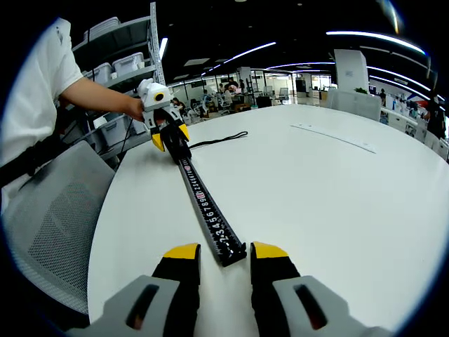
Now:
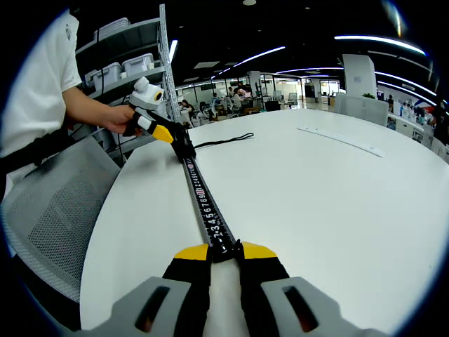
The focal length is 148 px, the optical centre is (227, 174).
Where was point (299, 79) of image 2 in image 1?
[290, 74]
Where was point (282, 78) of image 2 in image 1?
[273, 73]
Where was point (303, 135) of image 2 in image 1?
[297, 132]
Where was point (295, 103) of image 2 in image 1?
[286, 98]
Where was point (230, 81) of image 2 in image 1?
[220, 77]
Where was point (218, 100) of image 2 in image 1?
[209, 97]
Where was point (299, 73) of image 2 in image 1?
[290, 68]
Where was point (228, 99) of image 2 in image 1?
[219, 95]
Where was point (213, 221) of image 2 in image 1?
[217, 225]
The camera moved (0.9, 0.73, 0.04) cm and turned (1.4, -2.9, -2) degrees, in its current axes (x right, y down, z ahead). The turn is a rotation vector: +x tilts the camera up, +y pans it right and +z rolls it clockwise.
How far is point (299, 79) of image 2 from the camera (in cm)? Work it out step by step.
Match in image 1: (290, 74)
Lens distortion: too large to triangulate
Estimated depth ≈ 509.3 cm
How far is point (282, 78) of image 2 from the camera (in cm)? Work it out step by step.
Match in image 1: (273, 73)
Lens distortion: too large to triangulate
Estimated depth ≈ 516.0 cm
